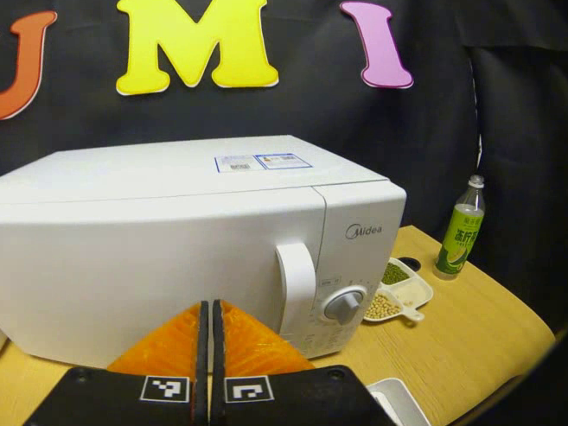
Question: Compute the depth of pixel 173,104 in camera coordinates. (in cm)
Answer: 47.6

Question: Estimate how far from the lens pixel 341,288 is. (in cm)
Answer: 21.7

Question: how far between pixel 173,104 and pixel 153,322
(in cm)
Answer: 46.7

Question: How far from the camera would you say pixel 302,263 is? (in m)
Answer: 0.169

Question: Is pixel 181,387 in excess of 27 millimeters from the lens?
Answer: yes

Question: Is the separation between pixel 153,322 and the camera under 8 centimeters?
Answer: no

